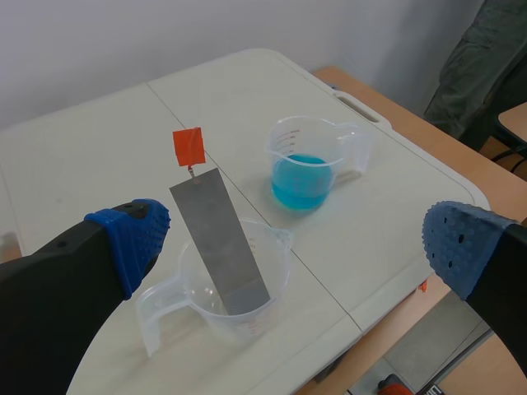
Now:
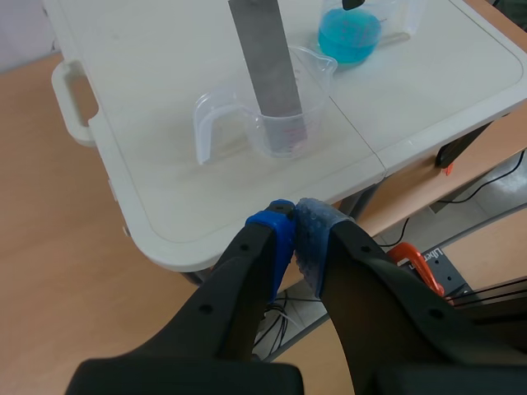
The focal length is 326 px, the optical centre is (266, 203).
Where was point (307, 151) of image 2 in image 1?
[273, 321]
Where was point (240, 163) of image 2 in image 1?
[196, 346]
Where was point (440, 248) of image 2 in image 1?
[437, 385]
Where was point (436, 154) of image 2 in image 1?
hidden
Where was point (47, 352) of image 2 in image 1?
out of view
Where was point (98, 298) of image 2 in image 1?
out of view
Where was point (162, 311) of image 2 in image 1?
out of view
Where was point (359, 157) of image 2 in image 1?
[331, 321]
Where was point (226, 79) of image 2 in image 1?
[177, 240]
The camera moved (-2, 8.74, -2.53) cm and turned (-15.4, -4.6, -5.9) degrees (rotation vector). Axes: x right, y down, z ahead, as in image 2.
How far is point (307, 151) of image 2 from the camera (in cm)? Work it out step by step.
In image 1: (273, 321)
Lens distortion: small
Corrected for the turn = (273, 321) rotated by (15.4, 4.6, 5.9) degrees = (291, 230)
Shift in y = 230 − 151 = 79 px
Pixels from centre = 230 − 203 = 27 px
Depth = (focal length × move down − pixels from centre × move ahead) / shift = (326 × 8.74 − 27 × (-2.53)) / 79 = (2849.24 − (-68.31)) / 79 = 2917.55 / 79 = 36.9 cm
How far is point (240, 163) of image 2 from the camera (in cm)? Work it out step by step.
In image 1: (196, 346)
Lens distortion: small
Corrected for the turn = (196, 346) rotated by (15.4, 4.6, 5.9) degrees = (218, 244)
Shift in y = 244 − 163 = 81 px
Pixels from centre = 244 − 203 = 41 px
Depth = (focal length × move down − pixels from centre × move ahead) / shift = (326 × 8.74 − 41 × (-2.53)) / 81 = (2849.24 − (-103.73)) / 81 = 2952.97 / 81 = 36.5 cm
